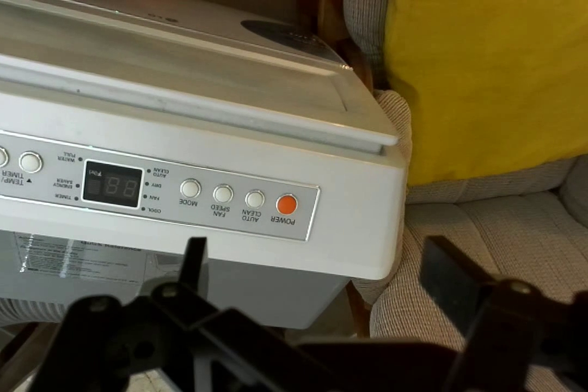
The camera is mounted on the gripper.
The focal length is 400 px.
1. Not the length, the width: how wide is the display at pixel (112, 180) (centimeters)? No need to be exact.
4 centimeters
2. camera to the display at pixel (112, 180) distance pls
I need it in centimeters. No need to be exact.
30 centimeters
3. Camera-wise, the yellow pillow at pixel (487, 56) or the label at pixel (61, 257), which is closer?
the label
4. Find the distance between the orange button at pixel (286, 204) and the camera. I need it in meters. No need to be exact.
0.32 meters
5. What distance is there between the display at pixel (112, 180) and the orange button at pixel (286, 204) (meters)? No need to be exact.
0.14 meters
